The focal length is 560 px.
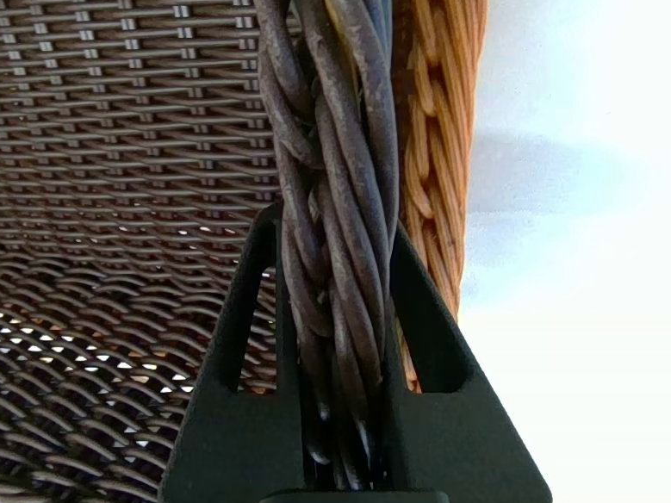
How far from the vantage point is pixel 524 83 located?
0.754ft

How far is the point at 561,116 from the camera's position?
0.758ft

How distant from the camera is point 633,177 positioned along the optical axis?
0.233 metres

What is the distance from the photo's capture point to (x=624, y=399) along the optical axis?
0.281 m

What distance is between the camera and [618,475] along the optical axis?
0.303m

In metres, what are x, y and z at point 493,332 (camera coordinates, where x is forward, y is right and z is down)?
(0.290, 0.077, 0.040)

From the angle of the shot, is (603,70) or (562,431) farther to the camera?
(562,431)

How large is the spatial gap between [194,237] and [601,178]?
0.179 metres

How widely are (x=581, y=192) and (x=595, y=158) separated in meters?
0.016

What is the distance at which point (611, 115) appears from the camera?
0.738 ft

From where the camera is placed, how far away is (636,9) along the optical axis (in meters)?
0.206

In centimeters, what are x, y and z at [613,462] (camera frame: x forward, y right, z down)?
(30.1, 13.9, 10.7)

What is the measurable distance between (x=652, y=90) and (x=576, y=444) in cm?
18.1

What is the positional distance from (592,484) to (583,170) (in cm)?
17.6

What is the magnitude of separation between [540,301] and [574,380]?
0.046 meters

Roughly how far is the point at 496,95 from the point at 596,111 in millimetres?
37

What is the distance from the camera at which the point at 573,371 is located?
11.21 inches

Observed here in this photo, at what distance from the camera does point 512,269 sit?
0.887 feet

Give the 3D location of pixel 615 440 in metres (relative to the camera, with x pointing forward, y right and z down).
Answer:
(0.294, 0.137, 0.093)
